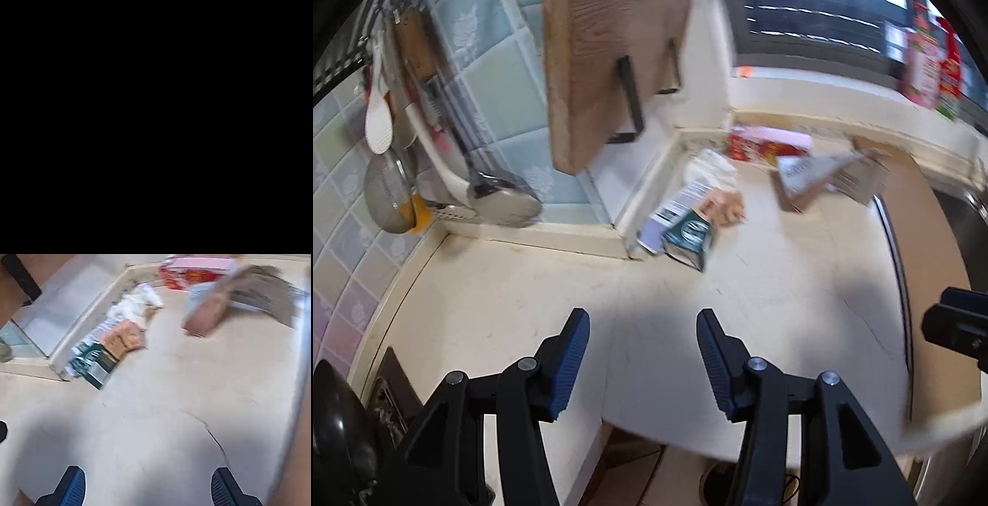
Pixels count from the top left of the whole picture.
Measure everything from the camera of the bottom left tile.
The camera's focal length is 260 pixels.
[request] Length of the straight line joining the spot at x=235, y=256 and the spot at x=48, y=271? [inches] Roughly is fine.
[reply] 14 inches
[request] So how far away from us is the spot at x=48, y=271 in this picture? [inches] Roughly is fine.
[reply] 14 inches
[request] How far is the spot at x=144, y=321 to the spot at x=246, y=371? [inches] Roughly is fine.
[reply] 8 inches
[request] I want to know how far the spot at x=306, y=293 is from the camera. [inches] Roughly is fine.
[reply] 13 inches
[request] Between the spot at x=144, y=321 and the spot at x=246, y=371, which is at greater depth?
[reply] the spot at x=144, y=321
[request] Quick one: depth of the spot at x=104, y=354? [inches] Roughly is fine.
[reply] 14 inches
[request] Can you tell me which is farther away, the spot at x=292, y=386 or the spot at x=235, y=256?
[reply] the spot at x=235, y=256
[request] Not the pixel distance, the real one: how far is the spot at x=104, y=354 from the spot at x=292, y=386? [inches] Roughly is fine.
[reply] 10 inches
